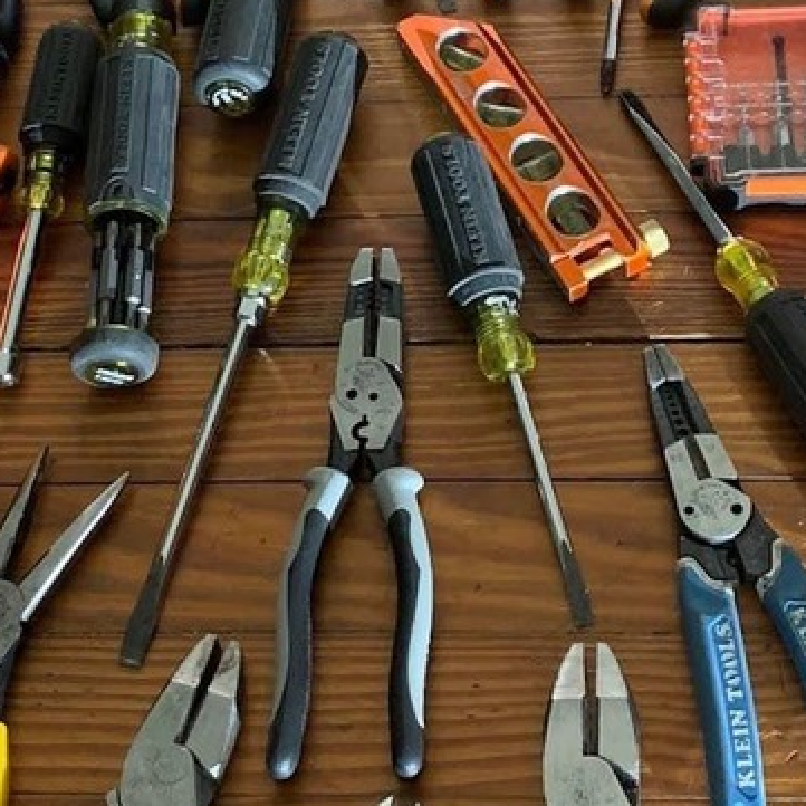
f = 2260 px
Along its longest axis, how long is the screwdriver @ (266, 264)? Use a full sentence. In the real world, the longest dimension of the screwdriver @ (266, 264) is about 9.6 in.
